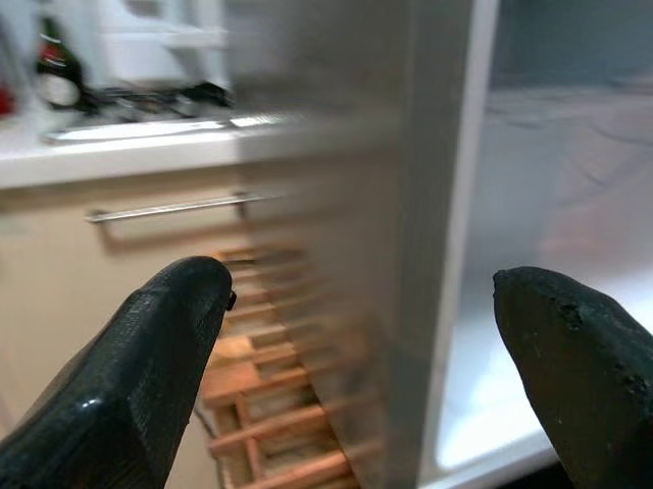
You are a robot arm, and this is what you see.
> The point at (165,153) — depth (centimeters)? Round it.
50 cm
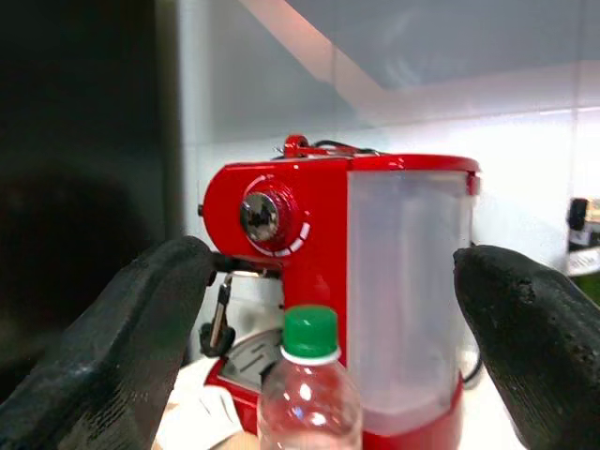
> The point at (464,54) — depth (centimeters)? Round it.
43 cm
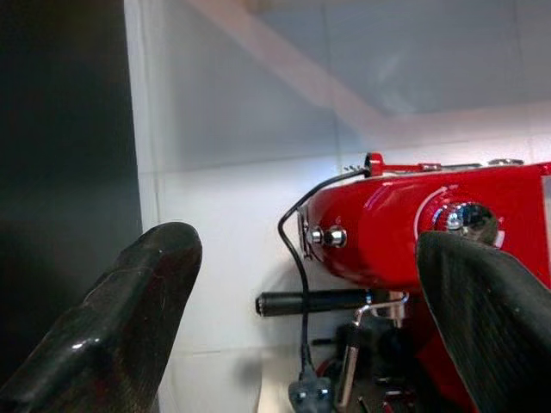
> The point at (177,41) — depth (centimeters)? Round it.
56 cm
